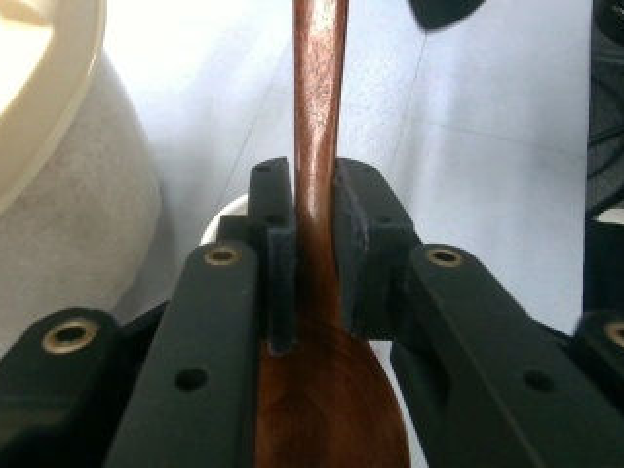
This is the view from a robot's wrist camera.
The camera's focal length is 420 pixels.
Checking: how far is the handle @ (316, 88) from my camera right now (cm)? 9.7 cm
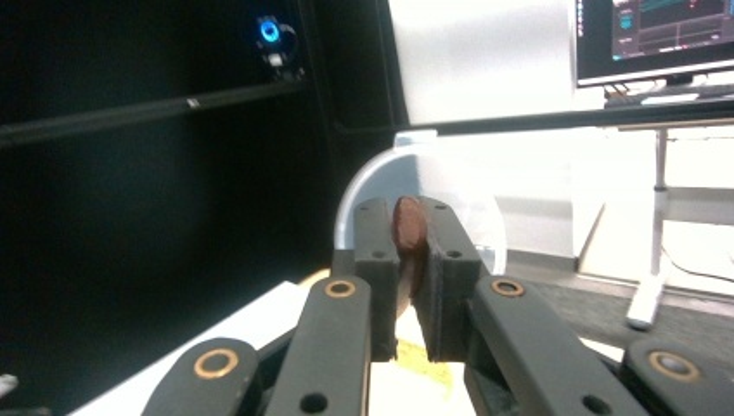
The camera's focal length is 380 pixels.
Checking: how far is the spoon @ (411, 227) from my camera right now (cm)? 9.4 cm
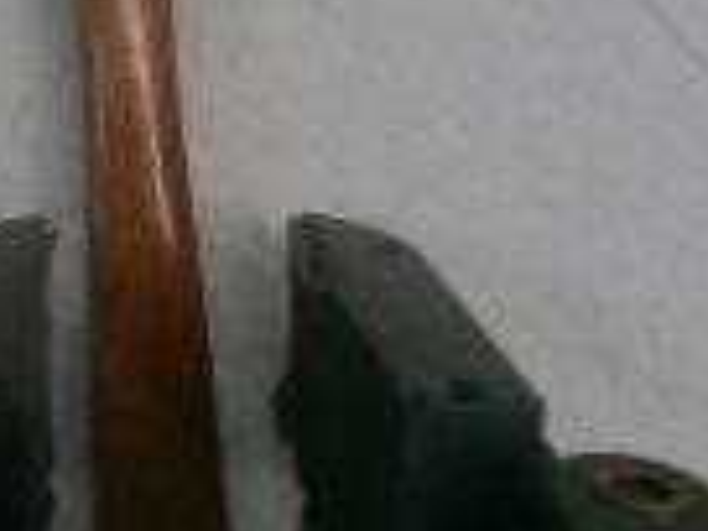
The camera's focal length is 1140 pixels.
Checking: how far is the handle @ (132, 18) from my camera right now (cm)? 9.0 cm
